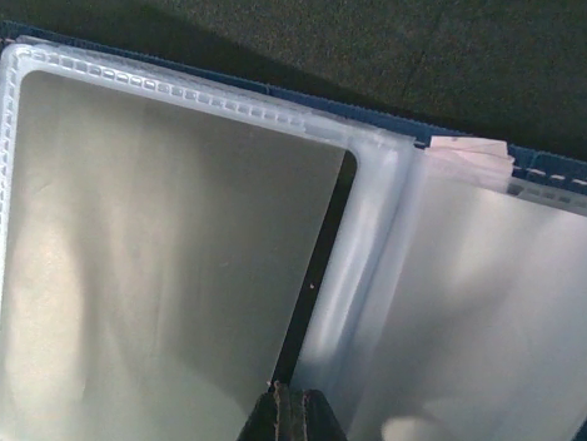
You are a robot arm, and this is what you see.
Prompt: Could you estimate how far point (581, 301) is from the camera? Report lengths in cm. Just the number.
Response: 7.8

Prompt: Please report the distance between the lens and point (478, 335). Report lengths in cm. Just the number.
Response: 8.1

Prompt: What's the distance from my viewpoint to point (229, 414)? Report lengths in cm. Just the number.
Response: 9.3

